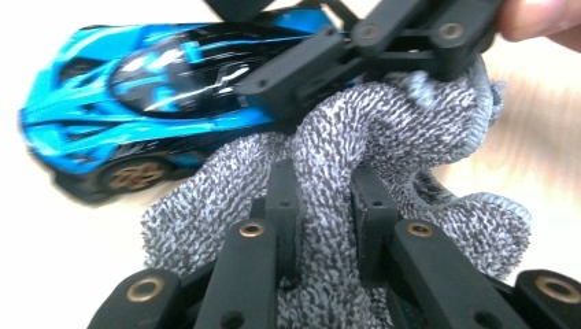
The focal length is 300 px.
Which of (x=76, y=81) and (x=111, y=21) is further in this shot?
(x=111, y=21)

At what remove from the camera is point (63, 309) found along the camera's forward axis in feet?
0.309

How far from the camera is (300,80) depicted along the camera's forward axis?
0.325 feet

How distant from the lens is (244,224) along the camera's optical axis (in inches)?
2.67

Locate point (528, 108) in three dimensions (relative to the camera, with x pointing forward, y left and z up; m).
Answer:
(0.211, -0.170, 0.040)

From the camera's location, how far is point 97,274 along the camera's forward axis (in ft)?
0.331

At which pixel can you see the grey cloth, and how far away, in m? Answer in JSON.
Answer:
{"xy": [382, 150], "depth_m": 0.087}

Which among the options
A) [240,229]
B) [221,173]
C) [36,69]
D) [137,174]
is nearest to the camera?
[240,229]

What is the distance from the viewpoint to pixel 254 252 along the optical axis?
0.059m

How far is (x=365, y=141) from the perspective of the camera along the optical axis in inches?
3.31

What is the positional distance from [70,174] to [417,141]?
11.1cm

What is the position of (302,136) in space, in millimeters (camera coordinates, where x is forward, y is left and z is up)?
(85, -3, 8)

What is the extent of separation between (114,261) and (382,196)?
9.4 centimetres

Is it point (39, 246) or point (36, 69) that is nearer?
point (39, 246)

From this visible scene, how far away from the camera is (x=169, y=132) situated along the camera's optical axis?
10.6 cm

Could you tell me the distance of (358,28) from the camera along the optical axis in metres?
0.090

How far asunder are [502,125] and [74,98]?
23.5 cm

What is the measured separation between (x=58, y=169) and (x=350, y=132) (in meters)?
0.098
